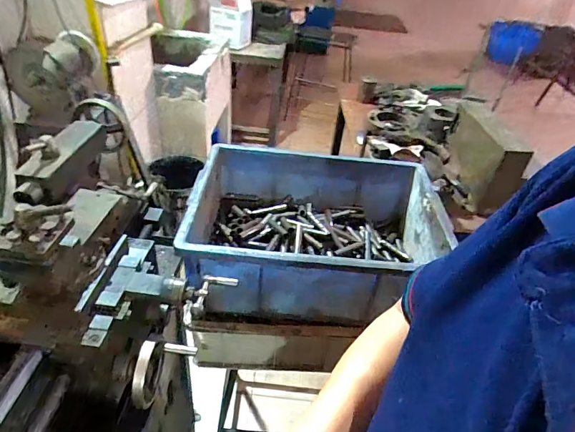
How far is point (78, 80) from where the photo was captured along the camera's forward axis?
1.129 metres

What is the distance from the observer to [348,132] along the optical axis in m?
1.890

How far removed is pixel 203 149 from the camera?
217.1 cm

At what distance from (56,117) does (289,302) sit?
86.8cm

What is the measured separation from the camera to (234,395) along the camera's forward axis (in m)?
1.393

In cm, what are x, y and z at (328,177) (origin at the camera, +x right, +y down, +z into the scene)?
(9.5, -9.0, 92.4)

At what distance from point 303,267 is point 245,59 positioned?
2163mm

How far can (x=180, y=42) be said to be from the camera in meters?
2.213

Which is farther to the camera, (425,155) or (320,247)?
(425,155)

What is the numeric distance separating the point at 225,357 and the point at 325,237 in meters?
0.332

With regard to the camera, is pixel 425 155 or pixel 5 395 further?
pixel 425 155

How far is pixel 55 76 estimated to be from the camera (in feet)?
3.534

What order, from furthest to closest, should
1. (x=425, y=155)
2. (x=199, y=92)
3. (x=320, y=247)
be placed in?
(x=199, y=92), (x=425, y=155), (x=320, y=247)

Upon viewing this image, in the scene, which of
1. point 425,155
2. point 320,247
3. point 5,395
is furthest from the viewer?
point 425,155

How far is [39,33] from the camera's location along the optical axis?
128.3cm

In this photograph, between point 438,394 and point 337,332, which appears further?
point 337,332

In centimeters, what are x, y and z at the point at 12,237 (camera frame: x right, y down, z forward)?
(-30.2, 2.4, 43.8)

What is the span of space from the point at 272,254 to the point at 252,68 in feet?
7.389

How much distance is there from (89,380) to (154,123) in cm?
142.9

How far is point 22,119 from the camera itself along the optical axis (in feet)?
3.807

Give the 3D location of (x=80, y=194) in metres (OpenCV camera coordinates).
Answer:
(-0.304, -0.032, 0.585)

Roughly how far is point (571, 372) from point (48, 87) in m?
1.247

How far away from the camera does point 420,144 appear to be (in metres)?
1.091
